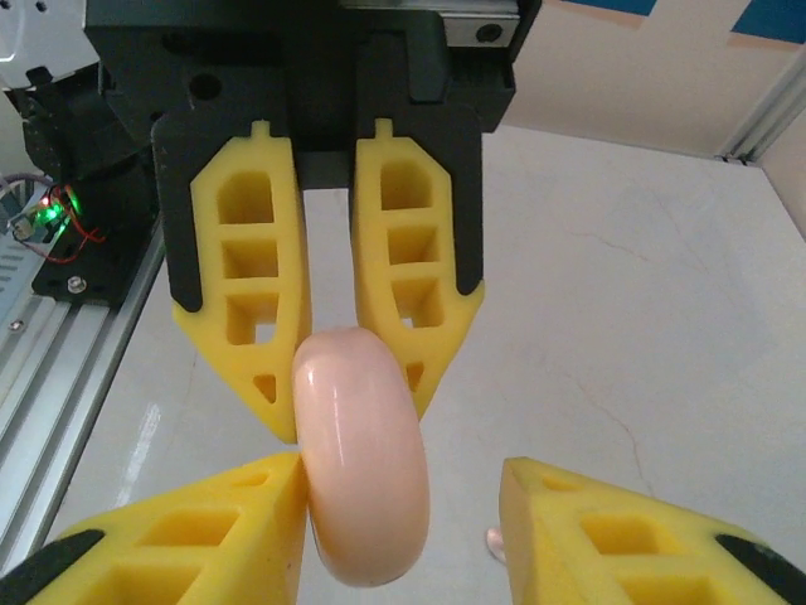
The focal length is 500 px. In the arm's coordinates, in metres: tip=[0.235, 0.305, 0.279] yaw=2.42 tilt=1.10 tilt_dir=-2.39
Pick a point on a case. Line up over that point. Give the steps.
Case: at (362, 468)
Spot straight below the gripper: (407, 480)
Offset right in the image ~ -0.010 m
Offset up in the image ~ -0.004 m
Image right, in the arm's axes = (cos(yaw), sin(yaw)) = (cos(2.42), sin(2.42)) = (-0.751, 0.661)
Image up, in the arm's axes = (-sin(yaw), cos(yaw)) = (-0.661, -0.751)
Move = offset right * image right + offset up * image up = -0.010 * (-0.751, 0.661) + (-0.004) * (-0.661, -0.751) = (0.010, -0.004) m
New position = tip + move = (0.235, 0.305) + (0.010, -0.004) = (0.245, 0.301) m
Distance to move = sqrt(0.010**2 + (-0.004)**2) = 0.011 m
Lined up before moving (within 0.02 m)? 0.011 < 0.02, so yes
